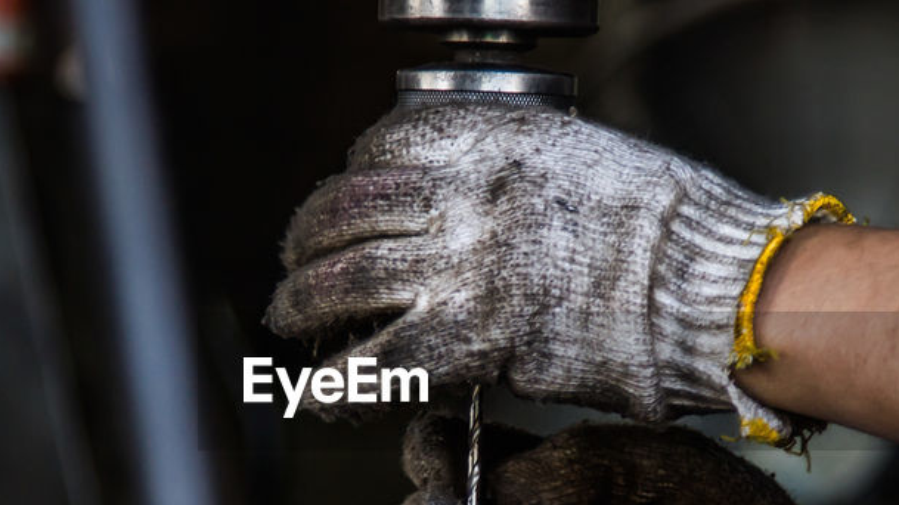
The drill bit is at a depth of one thousand one hundred seventeen millimetres.
In this image, the depth of the frayed glove cuff at (724, 297) is roughly one thousand seventy-eight millimetres.
Along the camera's viewing axis, the white knit work glove at (539, 263) is one thousand seventy-three millimetres out.
